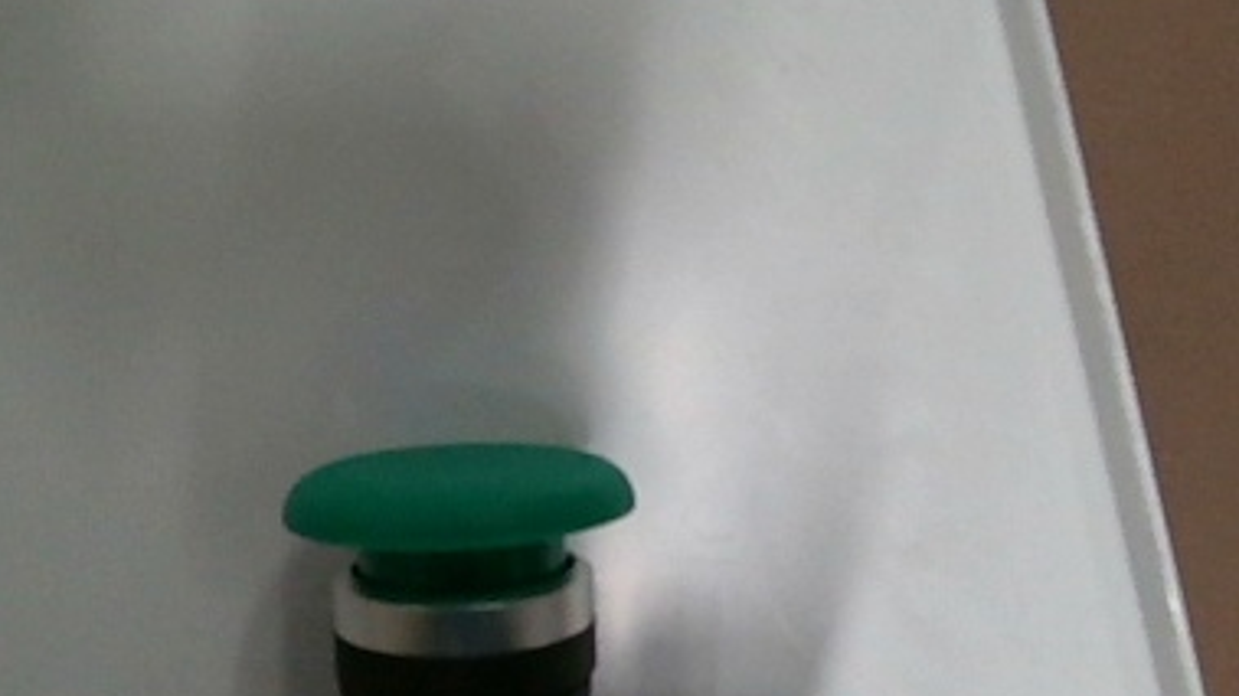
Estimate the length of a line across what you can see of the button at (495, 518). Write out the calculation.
True span: about 3.6 cm
Edges: (300, 533), (629, 509)
Span in the image = sqrt((629 - 300)^2 + (533 - 509)^2) = 330 px
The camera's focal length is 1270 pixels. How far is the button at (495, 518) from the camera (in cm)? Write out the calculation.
Depth = focal length * true span / span in the image = 1270 * 3.6 / 330 = 13.9 cm
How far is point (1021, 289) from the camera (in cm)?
17.3
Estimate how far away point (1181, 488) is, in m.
0.22
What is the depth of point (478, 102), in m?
0.16
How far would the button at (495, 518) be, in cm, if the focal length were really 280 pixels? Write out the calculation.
Depth = focal length * true span / span in the image = 280 * 3.6 / 330 = 3.1 cm
